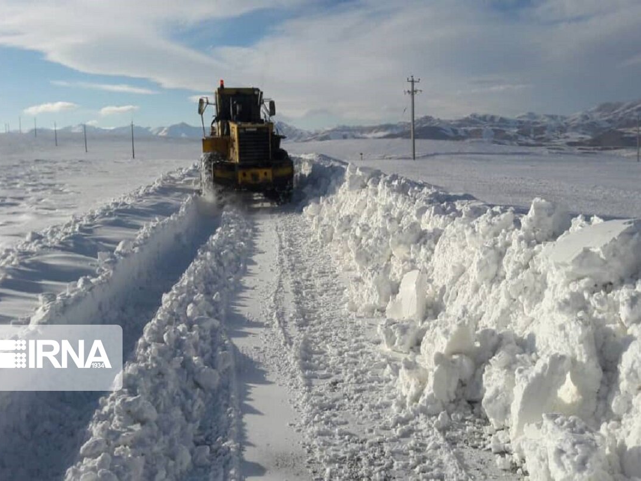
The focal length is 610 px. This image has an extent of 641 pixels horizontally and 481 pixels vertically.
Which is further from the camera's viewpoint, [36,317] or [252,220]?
[252,220]

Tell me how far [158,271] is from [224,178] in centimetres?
752

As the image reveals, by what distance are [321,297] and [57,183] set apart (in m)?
20.6

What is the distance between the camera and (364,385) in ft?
17.7

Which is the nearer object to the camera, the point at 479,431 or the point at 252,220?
the point at 479,431

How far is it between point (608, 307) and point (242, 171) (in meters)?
12.9

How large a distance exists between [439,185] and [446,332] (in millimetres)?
14205

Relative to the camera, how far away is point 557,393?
421cm

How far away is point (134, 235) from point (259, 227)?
139 inches

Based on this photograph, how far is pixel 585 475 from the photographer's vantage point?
11.2 feet

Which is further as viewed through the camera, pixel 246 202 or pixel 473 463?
pixel 246 202

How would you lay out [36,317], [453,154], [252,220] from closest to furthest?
[36,317]
[252,220]
[453,154]

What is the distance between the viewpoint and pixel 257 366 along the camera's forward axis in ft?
19.3

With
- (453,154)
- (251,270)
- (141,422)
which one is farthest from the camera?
(453,154)

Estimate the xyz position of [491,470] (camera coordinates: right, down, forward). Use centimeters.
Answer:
(117, 157, 418)

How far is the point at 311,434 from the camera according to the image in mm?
4673

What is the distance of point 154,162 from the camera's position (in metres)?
43.5

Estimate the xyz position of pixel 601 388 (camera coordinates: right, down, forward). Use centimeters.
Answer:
(191, 101, 415)

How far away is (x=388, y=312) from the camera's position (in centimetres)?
701

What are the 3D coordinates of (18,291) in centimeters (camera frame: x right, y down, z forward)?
(-345, 59, 702)

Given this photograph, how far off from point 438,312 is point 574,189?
13.4 meters

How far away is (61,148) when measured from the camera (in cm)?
7185

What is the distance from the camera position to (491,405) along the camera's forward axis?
4.56 meters
